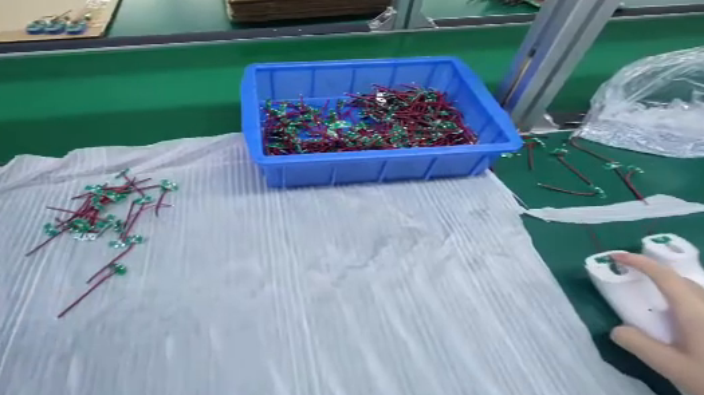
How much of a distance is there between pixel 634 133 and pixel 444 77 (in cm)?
22.2

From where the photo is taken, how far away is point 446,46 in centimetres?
70.1

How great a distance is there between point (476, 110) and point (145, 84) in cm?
68.6

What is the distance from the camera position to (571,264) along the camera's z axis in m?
0.389

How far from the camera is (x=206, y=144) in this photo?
0.419 m

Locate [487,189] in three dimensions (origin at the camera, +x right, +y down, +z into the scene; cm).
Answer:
(12.8, -1.5, 43.1)

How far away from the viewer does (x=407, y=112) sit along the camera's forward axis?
18.28 inches

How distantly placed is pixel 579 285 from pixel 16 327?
423 mm

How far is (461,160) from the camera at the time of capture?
1.323ft

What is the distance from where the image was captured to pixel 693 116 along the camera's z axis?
49.2 centimetres

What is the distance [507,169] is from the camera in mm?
453

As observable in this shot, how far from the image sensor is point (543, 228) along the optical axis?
40.7 centimetres

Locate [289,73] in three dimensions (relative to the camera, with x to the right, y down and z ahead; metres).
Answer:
(-0.068, -0.181, 0.435)

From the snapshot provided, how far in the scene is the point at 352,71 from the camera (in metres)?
0.452

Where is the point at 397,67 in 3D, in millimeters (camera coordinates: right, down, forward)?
(53, -196, 458)
